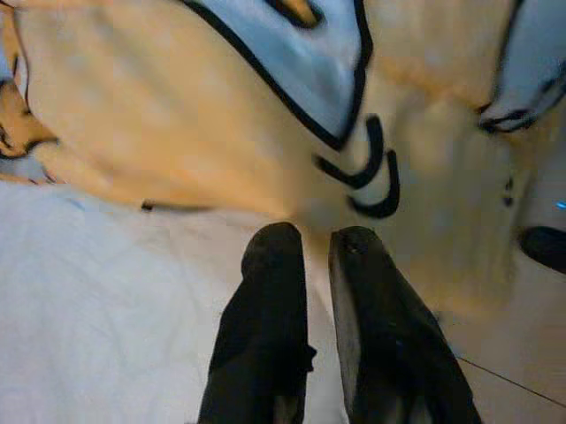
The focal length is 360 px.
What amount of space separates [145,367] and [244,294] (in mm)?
321

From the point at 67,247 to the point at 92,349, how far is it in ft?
0.363

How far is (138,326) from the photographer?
334mm

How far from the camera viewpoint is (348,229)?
0.097 metres

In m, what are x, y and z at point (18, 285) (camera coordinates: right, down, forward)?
(-0.341, 0.093, 0.456)

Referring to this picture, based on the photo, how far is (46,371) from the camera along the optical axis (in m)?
0.434

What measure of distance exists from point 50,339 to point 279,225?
44.7 centimetres

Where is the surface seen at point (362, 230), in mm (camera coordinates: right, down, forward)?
(20, 5, 94)

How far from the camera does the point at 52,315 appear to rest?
0.414 meters

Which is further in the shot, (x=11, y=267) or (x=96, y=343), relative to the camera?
(x=11, y=267)

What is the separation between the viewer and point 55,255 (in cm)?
39.9

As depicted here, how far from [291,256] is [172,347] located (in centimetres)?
27.9

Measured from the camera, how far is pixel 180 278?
301 mm

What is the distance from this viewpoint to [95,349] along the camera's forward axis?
1.227 feet

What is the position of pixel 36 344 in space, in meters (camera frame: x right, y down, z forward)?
(-0.308, 0.162, 0.442)

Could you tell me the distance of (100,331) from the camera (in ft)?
1.197

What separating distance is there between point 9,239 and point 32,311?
9.8 cm

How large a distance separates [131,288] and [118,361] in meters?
0.083

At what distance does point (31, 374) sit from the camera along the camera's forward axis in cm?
45.7

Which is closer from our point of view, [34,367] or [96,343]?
[96,343]
